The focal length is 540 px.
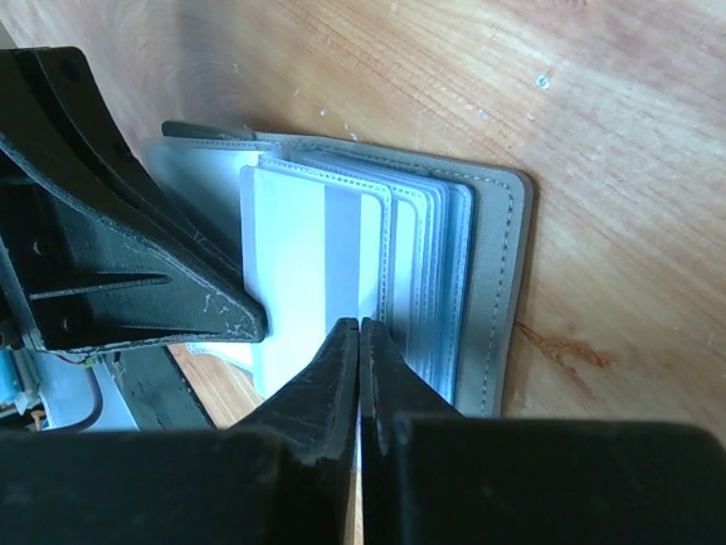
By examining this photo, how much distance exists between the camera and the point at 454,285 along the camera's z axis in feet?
0.435

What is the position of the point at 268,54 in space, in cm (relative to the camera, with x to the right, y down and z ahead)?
(-3.2, -7.4, 18.2)

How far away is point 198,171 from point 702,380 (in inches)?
6.76

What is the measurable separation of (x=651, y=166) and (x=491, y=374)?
6.0cm

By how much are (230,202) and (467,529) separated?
18.0 centimetres

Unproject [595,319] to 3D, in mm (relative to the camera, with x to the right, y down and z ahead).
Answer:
(50, 10, 116)

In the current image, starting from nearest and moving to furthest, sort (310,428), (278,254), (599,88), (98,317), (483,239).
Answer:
(310,428) < (599,88) < (483,239) < (278,254) < (98,317)

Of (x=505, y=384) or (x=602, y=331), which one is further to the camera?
(x=505, y=384)

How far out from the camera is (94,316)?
196 mm

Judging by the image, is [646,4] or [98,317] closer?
[646,4]

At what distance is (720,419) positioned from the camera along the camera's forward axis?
0.102 metres

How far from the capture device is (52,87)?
177 millimetres

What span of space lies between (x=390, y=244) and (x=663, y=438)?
10.7 centimetres

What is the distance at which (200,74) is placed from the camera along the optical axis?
22.2 cm

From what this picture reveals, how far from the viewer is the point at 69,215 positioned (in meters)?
0.179

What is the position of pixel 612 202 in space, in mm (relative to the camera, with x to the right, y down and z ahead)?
(50, -14, 107)

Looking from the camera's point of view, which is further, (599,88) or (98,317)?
(98,317)

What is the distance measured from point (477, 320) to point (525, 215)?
1.14 inches

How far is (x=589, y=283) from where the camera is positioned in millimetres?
115

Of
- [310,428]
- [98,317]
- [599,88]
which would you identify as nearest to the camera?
[310,428]

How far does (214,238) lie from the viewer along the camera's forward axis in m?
0.212

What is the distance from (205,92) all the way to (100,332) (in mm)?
105

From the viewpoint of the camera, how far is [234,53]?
0.652 feet
